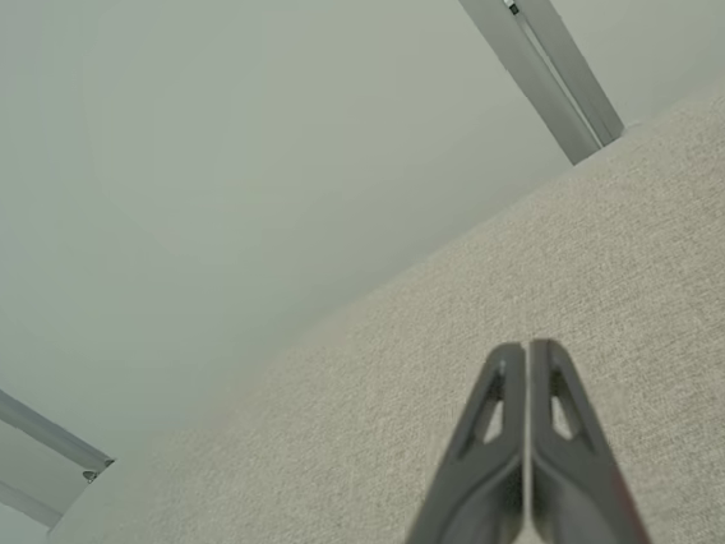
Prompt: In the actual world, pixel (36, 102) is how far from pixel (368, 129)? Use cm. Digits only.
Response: 39.0

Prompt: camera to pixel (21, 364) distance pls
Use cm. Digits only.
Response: 111.7

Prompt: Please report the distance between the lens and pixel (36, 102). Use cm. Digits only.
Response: 83.5

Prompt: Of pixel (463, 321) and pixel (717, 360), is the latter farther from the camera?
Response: No.

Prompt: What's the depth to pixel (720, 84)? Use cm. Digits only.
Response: 36.4

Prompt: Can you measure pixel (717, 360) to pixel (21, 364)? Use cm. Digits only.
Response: 113.1

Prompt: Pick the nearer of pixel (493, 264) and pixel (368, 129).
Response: pixel (493, 264)

